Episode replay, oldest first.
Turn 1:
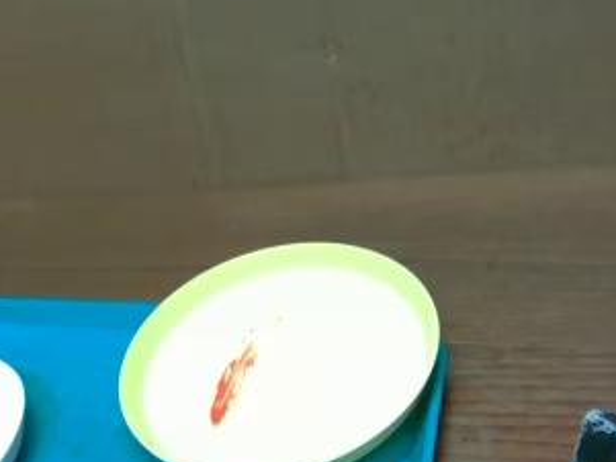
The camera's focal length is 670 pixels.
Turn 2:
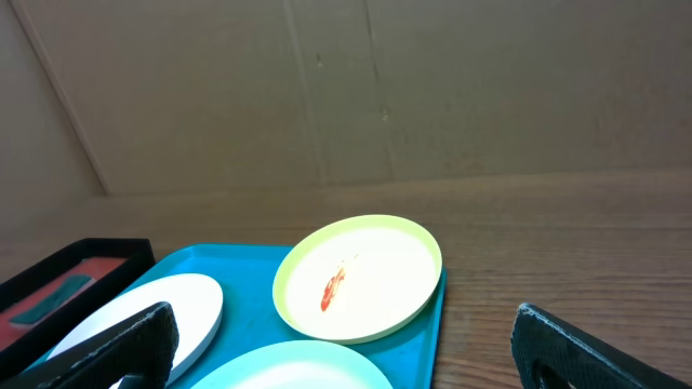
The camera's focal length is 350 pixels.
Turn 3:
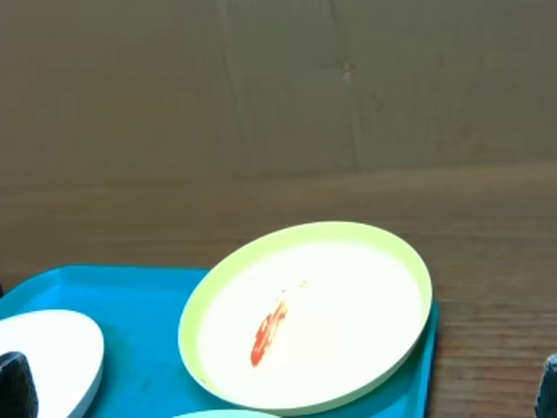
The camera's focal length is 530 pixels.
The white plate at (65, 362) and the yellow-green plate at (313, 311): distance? 0.199 m
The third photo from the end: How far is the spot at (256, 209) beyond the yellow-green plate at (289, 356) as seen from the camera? 0.231 m
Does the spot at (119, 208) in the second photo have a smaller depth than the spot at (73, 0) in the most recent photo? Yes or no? no
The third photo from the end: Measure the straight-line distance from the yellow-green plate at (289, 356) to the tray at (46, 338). 0.202 m
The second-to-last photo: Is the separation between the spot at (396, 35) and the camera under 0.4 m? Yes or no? no
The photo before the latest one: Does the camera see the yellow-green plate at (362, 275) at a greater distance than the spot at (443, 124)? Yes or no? no
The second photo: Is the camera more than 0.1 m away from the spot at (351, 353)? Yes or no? yes
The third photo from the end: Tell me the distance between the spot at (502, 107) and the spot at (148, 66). 0.349 m
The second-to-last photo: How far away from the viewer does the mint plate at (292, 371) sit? 0.302 m
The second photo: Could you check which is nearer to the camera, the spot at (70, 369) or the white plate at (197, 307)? the spot at (70, 369)
